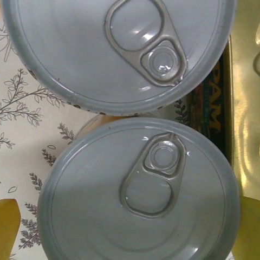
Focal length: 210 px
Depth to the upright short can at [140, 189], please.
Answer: 0.077 m
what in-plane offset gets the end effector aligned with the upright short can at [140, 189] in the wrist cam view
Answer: 0.008 m right and 0.019 m up
